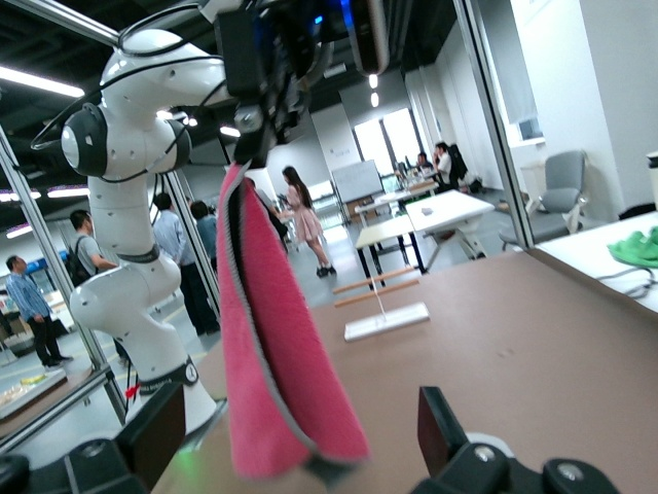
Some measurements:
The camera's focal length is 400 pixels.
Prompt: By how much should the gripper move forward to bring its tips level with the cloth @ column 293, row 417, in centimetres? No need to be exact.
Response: 9

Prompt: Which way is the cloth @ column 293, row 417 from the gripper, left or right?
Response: left

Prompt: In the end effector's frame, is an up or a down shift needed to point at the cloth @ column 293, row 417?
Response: down

